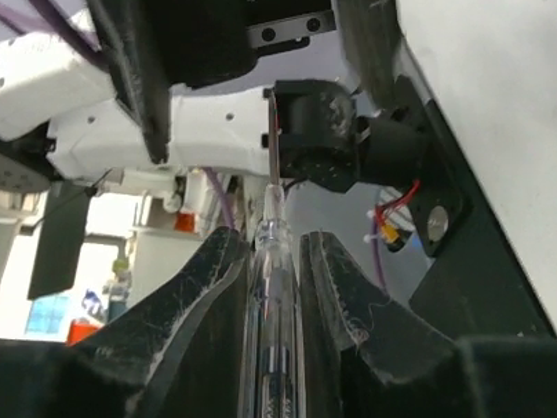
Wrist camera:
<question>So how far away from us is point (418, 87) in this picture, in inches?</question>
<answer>About 23.3 inches.</answer>
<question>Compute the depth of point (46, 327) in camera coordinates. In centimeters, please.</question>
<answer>286.0 centimeters from the camera.</answer>
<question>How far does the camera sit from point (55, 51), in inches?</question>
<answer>16.1 inches from the camera.</answer>
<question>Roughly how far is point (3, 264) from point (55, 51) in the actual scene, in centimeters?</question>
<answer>300.8 centimeters or so.</answer>
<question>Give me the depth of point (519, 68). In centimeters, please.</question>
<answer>Roughly 43.5 centimeters.</answer>
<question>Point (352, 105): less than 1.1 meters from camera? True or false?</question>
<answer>true</answer>
